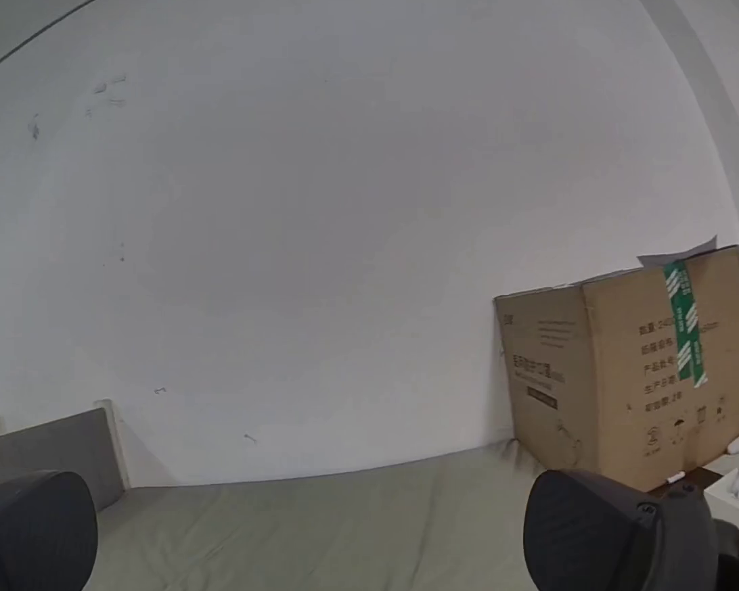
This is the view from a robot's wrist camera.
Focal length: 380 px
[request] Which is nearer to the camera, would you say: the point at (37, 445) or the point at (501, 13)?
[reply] point at (37, 445)
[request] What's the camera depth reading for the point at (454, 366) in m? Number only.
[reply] 1.28
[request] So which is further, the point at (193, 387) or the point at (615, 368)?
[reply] point at (193, 387)
